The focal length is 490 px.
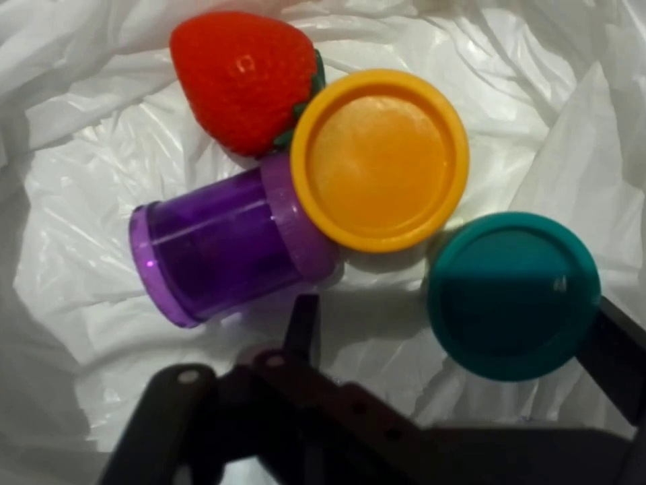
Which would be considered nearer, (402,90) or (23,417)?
(402,90)

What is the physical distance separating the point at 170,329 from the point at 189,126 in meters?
0.08

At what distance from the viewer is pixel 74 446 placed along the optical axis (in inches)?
8.19

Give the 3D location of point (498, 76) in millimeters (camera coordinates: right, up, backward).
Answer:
(66, 62, -182)

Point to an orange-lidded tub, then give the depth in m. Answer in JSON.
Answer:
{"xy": [379, 160], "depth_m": 0.144}

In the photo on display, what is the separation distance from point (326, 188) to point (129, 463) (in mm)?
86

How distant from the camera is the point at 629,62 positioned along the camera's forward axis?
0.452ft

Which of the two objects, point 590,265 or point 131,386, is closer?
point 590,265

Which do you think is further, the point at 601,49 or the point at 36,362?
the point at 36,362

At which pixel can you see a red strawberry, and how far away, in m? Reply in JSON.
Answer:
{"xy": [243, 81], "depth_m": 0.154}

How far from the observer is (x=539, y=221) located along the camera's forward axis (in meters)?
0.14

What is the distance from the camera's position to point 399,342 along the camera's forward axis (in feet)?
0.64

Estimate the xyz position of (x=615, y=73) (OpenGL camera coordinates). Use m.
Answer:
(0.089, 0.052, -0.145)

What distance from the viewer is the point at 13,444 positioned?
0.21 meters

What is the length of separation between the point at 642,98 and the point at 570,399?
4.08 inches

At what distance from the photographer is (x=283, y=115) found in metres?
0.16

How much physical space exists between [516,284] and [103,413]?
0.17 metres

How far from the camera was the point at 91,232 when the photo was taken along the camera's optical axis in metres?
0.20

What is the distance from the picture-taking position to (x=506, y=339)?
149 millimetres

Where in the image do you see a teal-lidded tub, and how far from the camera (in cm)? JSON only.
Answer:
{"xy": [513, 296], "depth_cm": 14.7}
